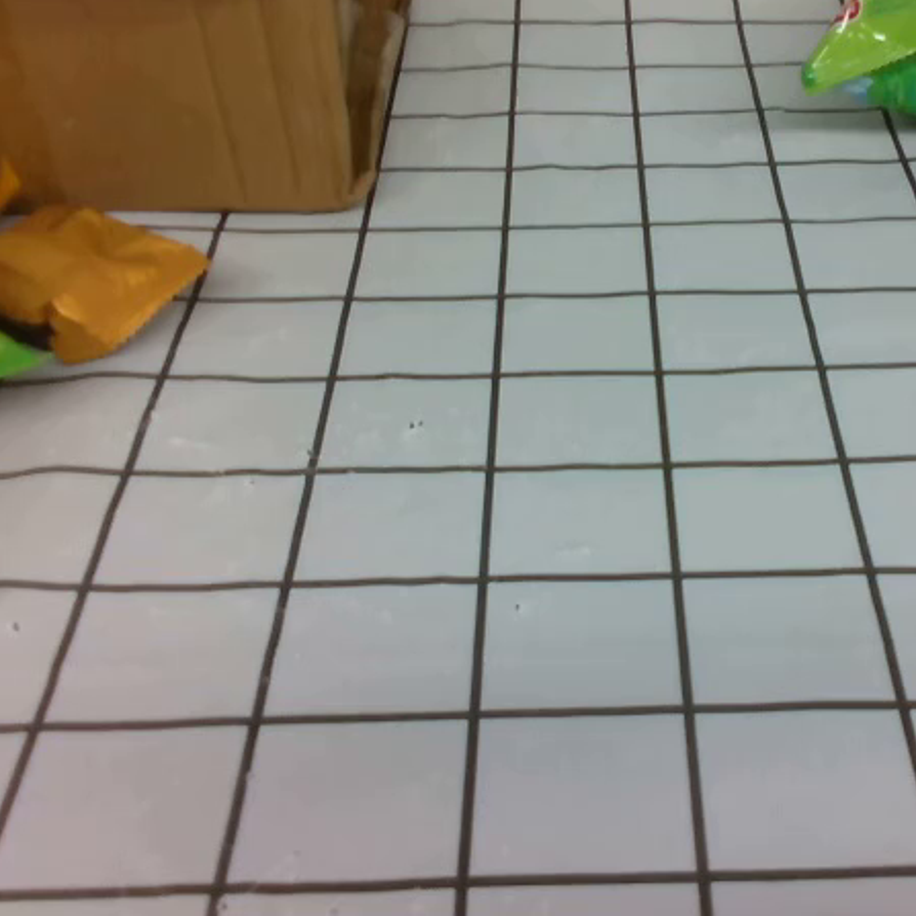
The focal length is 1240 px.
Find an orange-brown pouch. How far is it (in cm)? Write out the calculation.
Location: (78, 271)
Edge pixels: (51, 350), (103, 214)
Size in pixels = √((103 - 51)² + (350 - 214)²) = 146 px
True size ≈ 4.6 cm
Distance = focal length · true size / size in pixels = 1240 · 4.6 / 146 = 39.1 cm
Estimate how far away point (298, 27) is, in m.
0.383
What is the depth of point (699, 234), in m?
0.432
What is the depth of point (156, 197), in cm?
42.4
